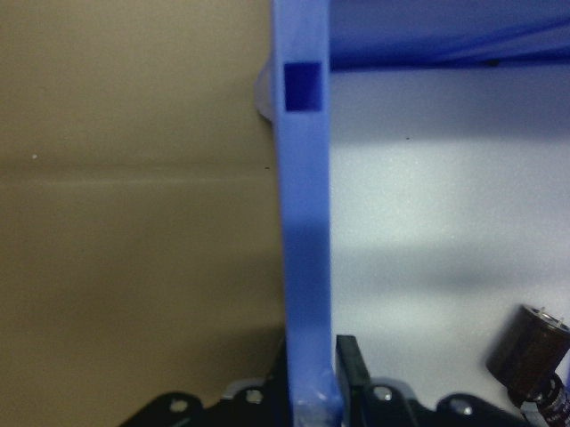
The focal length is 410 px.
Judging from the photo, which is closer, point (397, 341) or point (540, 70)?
point (540, 70)

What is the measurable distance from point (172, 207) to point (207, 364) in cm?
10.0

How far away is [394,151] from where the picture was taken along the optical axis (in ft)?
0.701

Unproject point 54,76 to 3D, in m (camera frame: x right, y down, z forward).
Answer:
(-0.119, -0.070, 0.209)

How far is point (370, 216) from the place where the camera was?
0.724 feet

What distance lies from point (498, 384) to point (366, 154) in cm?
16.5

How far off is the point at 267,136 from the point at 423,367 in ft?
0.460

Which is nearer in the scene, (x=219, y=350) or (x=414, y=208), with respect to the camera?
(x=414, y=208)

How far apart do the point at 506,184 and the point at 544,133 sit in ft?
0.106

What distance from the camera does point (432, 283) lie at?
23.4 cm

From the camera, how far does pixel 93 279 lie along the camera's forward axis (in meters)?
0.236

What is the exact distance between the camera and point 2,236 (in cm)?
22.7

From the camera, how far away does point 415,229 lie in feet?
0.738

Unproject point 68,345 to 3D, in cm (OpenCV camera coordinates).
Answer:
(-13.1, 7.9, 24.5)

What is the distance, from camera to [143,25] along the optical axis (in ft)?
0.678

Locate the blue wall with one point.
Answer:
(307,223)

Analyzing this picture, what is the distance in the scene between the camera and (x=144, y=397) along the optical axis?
0.839 feet
